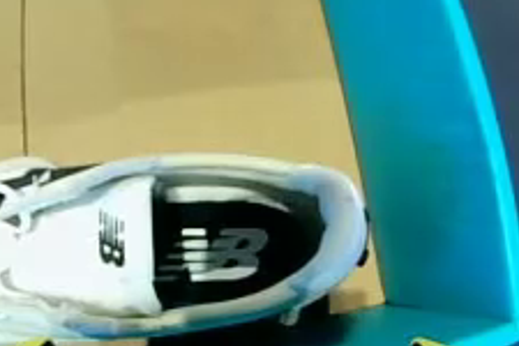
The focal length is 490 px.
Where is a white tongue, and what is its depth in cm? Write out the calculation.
Position in the image: (86, 254)
Edges: (80, 199), (86, 310)
Size in pixels = √((86 - 80)² + (310 - 199)²) = 111 px
Real size ≈ 4.4 cm
Distance = focal length × real size / size in pixels = 490 × 4.4 / 111 = 19.4 cm
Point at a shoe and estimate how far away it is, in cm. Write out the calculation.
Position in the image: (146, 247)
Edges: (102, 164), (102, 337)
Size in pixels = 337 - 164 = 173 px
Real size ≈ 6.8 cm
Distance = focal length × real size / size in pixels = 490 × 6.8 / 173 = 19.3 cm
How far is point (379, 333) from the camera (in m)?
0.208
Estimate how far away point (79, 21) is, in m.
0.308
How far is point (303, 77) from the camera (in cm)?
31.4
